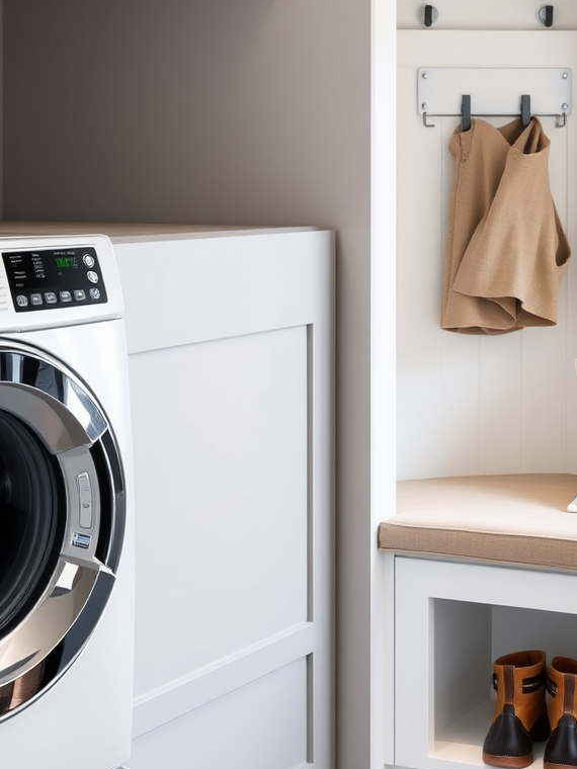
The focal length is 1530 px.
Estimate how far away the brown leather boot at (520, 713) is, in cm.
286.5
